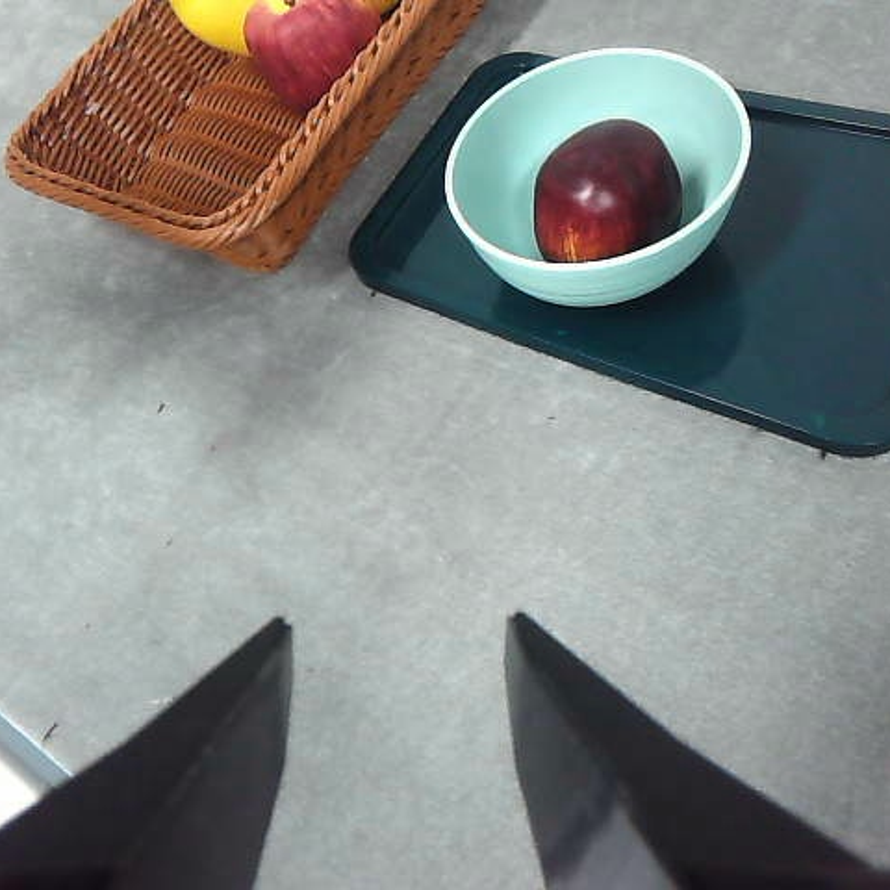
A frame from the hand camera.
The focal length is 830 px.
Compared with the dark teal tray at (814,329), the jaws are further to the left in the image.
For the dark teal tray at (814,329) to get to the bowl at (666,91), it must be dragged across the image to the left.
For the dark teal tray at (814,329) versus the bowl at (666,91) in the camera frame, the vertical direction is down.
